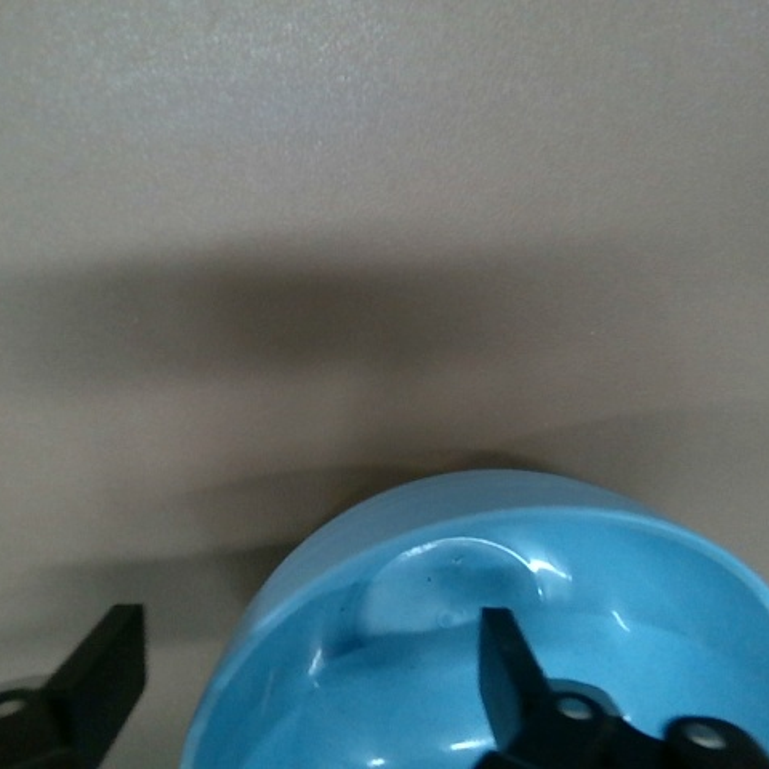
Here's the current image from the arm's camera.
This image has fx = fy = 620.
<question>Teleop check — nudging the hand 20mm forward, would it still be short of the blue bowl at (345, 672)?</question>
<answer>no</answer>
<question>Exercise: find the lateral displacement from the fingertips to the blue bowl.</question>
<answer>right by 8mm</answer>
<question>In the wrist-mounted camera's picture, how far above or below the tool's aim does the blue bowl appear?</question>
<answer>down by 17mm</answer>
